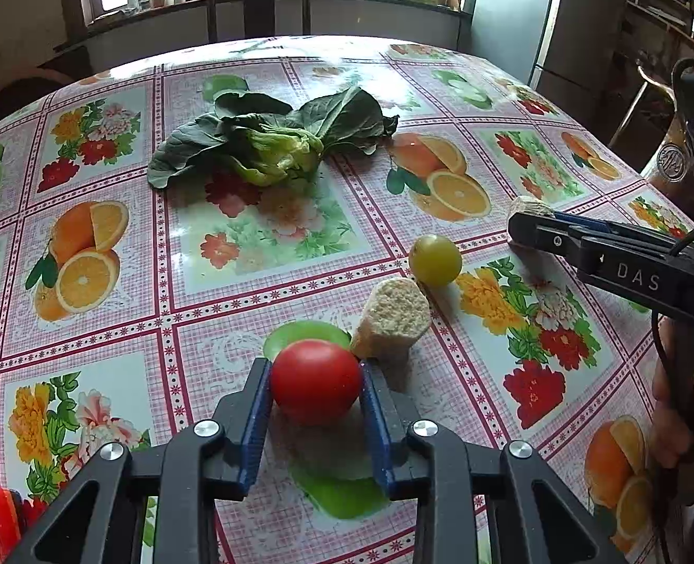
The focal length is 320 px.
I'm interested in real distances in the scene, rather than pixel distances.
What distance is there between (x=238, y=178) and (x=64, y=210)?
0.132 metres

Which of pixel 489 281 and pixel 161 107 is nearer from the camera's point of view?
pixel 489 281

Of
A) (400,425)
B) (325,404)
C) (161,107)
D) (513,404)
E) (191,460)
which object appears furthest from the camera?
(161,107)

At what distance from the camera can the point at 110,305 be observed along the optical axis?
13.3 centimetres

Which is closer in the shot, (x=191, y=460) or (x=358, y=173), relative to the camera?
(x=191, y=460)

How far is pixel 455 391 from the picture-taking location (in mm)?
133

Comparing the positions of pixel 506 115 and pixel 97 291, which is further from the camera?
pixel 506 115

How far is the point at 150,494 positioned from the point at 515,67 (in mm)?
1586

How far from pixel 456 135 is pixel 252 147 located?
0.574 feet

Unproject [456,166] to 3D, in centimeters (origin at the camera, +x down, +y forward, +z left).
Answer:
(-8.9, 23.0, -8.7)

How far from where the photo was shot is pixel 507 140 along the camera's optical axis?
263 mm

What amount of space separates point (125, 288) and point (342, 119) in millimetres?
182

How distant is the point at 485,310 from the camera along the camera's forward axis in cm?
16.2

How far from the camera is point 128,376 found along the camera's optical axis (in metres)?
0.115

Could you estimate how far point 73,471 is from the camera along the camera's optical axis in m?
0.083

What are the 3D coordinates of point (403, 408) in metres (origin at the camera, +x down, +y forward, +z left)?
(0.038, 0.092, -0.018)

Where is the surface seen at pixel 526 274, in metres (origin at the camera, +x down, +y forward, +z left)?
(-0.005, 0.182, -0.114)

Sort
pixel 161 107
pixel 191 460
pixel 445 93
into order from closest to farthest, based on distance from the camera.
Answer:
pixel 191 460
pixel 161 107
pixel 445 93

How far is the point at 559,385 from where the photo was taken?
13.9 cm

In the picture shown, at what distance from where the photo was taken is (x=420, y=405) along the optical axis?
0.128 meters

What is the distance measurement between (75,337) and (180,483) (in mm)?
123

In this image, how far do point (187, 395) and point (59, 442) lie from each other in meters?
0.073

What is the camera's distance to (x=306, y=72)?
0.864ft
